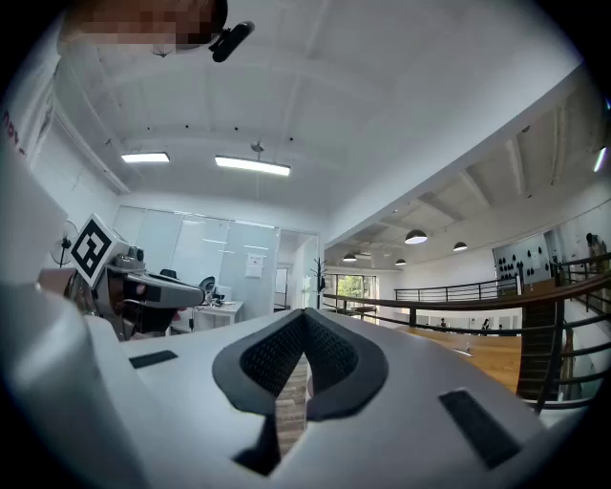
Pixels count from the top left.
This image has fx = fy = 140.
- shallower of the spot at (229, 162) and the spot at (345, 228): spot at (229, 162)
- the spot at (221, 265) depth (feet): 8.5
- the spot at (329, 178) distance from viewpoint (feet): 10.8
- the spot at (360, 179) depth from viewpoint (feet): 7.5
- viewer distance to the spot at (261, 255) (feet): 9.5
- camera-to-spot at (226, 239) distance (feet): 9.0
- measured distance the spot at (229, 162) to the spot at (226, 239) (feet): 4.9
